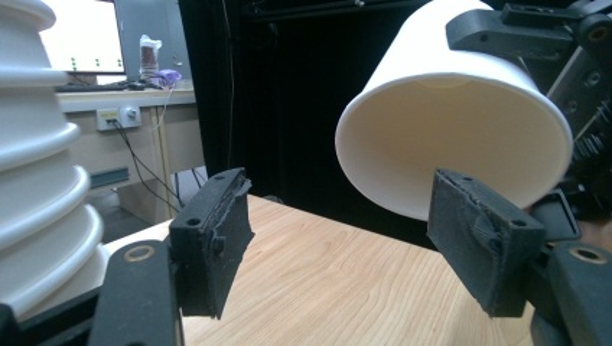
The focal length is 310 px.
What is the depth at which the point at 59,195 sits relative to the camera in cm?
7.2

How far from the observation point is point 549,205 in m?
0.152

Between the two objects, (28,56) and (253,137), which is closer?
(28,56)

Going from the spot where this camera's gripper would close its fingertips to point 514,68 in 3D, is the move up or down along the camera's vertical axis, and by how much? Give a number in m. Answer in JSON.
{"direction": "up", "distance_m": 0.045}

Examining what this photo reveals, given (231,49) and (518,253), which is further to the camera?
(231,49)

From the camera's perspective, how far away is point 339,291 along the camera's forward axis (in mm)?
338

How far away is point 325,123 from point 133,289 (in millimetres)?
1259

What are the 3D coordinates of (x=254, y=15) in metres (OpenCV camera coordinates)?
(-0.211, -0.645, 1.271)

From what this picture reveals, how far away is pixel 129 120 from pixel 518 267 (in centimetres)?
153.3

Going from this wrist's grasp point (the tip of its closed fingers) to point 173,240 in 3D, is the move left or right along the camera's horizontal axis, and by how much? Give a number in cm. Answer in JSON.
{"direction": "left", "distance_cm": 3.9}

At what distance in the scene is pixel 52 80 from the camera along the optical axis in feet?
0.235

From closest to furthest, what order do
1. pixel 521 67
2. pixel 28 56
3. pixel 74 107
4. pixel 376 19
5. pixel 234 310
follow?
pixel 28 56 → pixel 521 67 → pixel 234 310 → pixel 376 19 → pixel 74 107

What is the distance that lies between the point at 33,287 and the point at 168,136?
5.239 ft

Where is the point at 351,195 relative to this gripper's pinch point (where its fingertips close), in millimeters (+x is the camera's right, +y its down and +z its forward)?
(176, 84, 1183)

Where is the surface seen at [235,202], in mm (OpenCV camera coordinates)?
(-20, 8, 88)

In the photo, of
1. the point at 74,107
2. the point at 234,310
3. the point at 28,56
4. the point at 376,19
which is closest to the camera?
the point at 28,56

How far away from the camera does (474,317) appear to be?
303mm

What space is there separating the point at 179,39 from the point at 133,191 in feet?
7.407

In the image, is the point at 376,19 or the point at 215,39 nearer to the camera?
the point at 376,19

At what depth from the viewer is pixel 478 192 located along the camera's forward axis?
0.083 m

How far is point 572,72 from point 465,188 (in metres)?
0.082

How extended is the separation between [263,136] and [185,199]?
2.082 feet

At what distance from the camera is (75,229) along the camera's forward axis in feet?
0.249

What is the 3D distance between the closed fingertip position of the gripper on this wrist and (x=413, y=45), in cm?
7.4

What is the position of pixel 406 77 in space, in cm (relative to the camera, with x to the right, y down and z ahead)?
(3.4, -3.3, 10.7)

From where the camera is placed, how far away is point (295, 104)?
4.468 ft

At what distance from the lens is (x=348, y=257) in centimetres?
40.3
